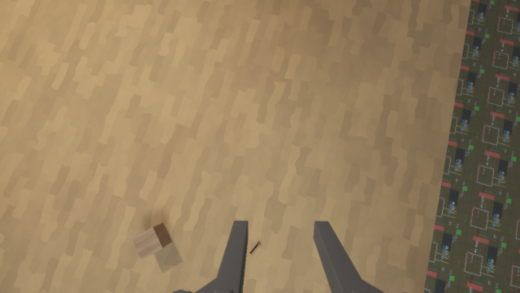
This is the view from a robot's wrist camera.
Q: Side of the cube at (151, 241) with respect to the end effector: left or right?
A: Left.
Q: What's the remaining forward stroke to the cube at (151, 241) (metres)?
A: 0.165 metres.
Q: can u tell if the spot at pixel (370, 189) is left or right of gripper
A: Right.
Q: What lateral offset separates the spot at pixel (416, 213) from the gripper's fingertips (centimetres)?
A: 24.0 centimetres to the right.
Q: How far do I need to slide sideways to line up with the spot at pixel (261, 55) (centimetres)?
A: 1.5 centimetres to the left.
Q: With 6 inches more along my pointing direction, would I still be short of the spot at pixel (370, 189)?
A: Yes.
